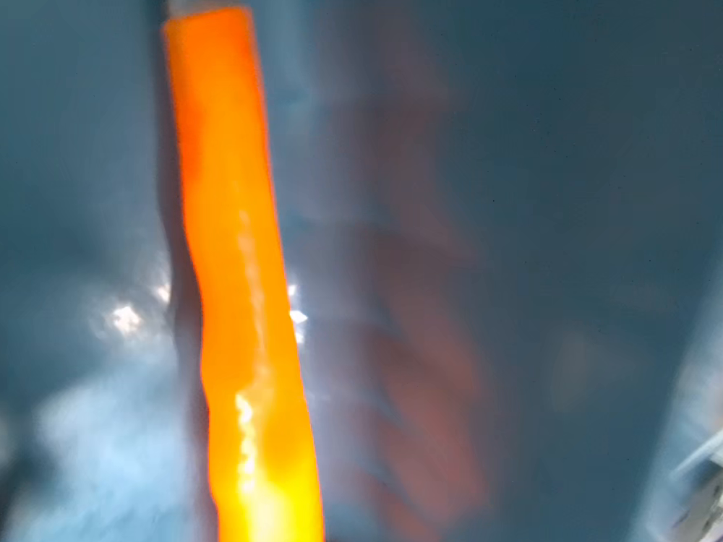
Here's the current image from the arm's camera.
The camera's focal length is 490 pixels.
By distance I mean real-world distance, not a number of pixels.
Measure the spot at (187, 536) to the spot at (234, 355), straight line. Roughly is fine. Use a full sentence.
The vector from the spot at (187, 536) to the spot at (234, 355) has a length of 6 cm.
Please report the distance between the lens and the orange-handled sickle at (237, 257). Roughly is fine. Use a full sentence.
The orange-handled sickle at (237, 257) appears at a camera distance of 9 cm.
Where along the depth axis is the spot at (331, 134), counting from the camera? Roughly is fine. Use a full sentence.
Relative to the camera, the spot at (331, 134) sits at a depth of 10 cm.
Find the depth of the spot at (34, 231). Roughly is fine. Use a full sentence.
The spot at (34, 231) lies at roughly 7 cm from the camera.
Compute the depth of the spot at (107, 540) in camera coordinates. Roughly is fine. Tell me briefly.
The depth of the spot at (107, 540) is 10 cm.
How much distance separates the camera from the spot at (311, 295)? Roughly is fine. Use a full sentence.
The image puts the spot at (311, 295) at a depth of 11 cm.
